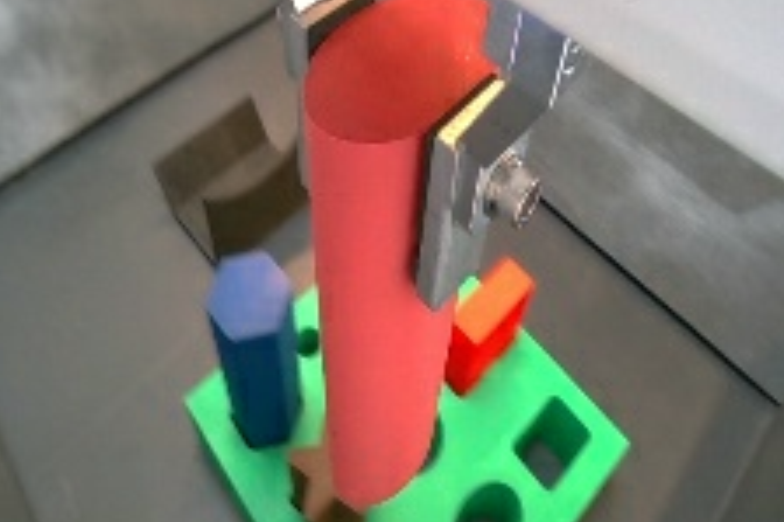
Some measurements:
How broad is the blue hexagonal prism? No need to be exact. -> approximately 46 millimetres
